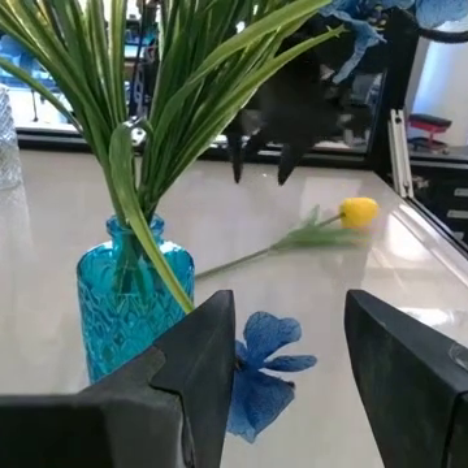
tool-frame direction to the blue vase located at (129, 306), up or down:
Down.
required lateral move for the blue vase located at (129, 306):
Left.
